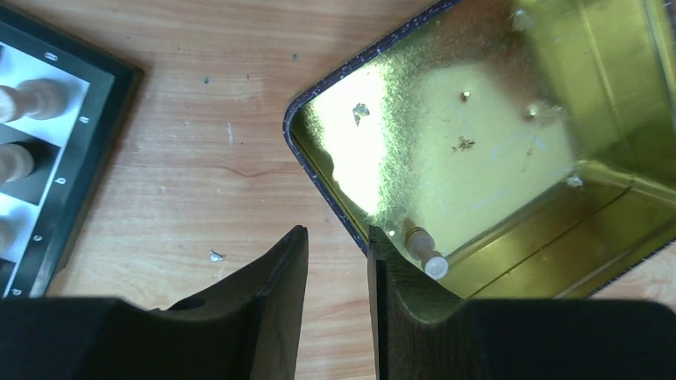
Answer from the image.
Distance, please: fingertips to the chessboard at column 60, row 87.
[A] 30 cm
[B] 14 cm
Answer: [B] 14 cm
Is the gold tray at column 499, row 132 positioned to the left or right of the gripper in this frame?
[A] right
[B] left
Answer: [A] right
how far do the fingers have to go forward to get to the gold tray
[A] 12 cm
[B] 6 cm
[C] 17 cm
[D] 8 cm
Answer: [D] 8 cm
